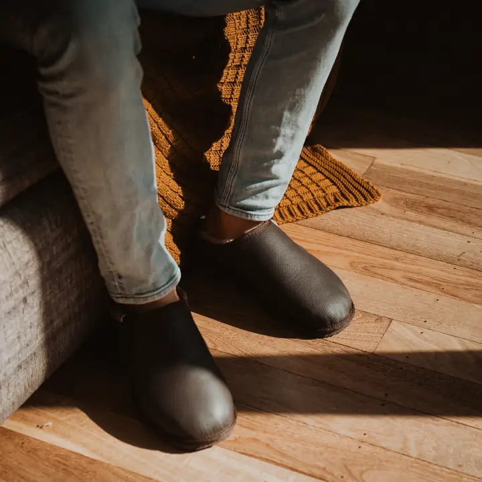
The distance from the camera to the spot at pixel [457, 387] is 2.13 metres.
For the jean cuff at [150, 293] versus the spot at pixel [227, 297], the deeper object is the spot at pixel [227, 297].
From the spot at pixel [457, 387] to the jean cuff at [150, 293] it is 0.64 metres.
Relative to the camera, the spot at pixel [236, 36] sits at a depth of 2.39 metres.
